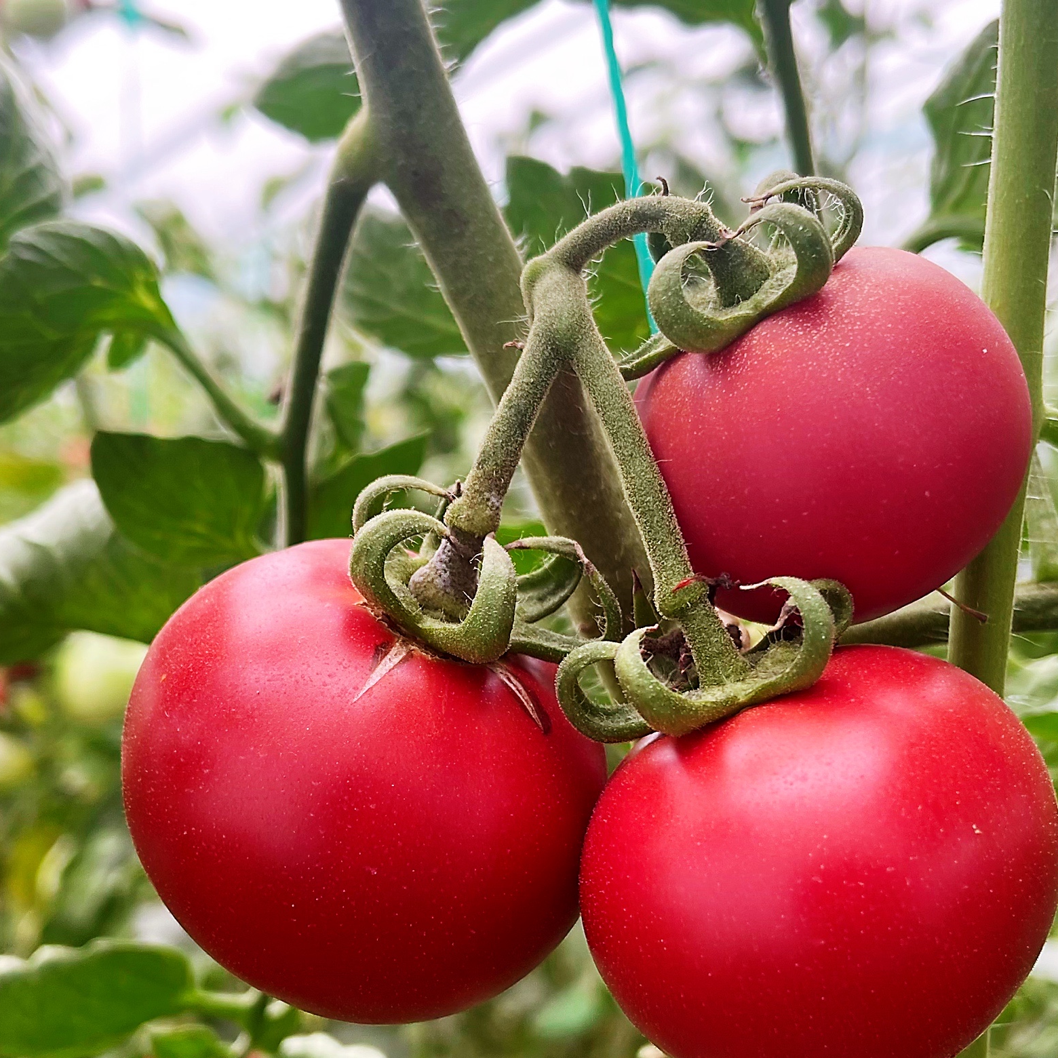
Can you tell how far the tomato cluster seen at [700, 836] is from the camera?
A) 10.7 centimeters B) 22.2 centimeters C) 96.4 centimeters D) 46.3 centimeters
B
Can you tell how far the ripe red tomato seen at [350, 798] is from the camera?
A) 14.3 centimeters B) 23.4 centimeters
B
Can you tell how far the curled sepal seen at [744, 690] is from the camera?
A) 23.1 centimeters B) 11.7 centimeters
A
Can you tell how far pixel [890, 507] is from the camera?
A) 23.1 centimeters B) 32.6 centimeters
A
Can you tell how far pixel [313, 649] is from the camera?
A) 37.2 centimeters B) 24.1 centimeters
B
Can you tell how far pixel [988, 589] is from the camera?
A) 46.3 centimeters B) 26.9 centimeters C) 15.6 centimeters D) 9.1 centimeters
B
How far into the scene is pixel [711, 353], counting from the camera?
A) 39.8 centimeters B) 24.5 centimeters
B
